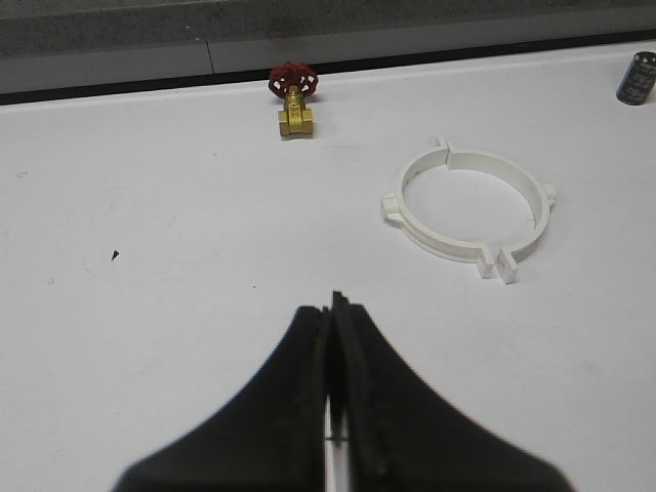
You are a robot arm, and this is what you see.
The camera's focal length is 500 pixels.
- What's the depth of the spot at pixel column 455, row 435 in this frame in metres? A rough figure will do. Number only.
= 0.07
- What's the distance from my viewpoint to the spot at pixel column 442, row 305 in metres? A rough figure will do. Number only.
= 0.38
- Depth reading at the spot at pixel column 141, row 326 in metres? A rough figure will do. Number only.
= 0.38
- Please compute the straight-line distance between the spot at pixel column 258, row 329 and the spot at pixel column 95, row 249. (Unit: metres) A rough figure will do. Number only.
= 0.16
- Checking: how far is the spot at pixel column 283, row 239 from my camera right now in metres? A rough figure will do. Number only.
= 0.43
